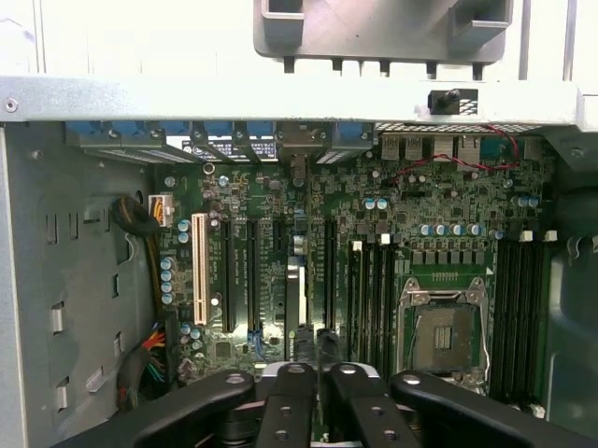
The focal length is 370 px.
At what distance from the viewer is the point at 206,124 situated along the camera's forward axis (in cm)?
16.5

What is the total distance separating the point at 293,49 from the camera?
0.967 feet

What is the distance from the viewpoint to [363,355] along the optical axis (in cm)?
30.3

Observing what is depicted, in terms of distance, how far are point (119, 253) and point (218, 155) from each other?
91mm

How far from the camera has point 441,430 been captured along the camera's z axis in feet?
0.31

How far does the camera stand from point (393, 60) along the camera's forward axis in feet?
0.99

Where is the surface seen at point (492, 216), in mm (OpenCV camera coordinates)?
(159, -10, 299)

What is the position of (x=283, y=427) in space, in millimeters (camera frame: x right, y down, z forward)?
(-3, 42, 76)

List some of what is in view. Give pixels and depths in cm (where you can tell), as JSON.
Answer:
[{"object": "CPU socket", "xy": [441, 327], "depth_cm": 30.5}, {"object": "motherboard", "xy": [430, 233], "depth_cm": 29.8}, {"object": "gpu", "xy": [297, 293]}]

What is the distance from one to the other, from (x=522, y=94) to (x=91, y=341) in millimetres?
242

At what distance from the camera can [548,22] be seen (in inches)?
12.09

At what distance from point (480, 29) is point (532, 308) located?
0.23 m

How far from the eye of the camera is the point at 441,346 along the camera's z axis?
0.31 meters

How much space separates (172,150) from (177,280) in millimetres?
126

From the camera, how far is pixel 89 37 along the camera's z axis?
29.3cm

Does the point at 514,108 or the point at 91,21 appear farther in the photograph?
the point at 91,21

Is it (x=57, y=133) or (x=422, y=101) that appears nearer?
(x=422, y=101)

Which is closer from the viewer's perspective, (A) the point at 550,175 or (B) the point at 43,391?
(B) the point at 43,391
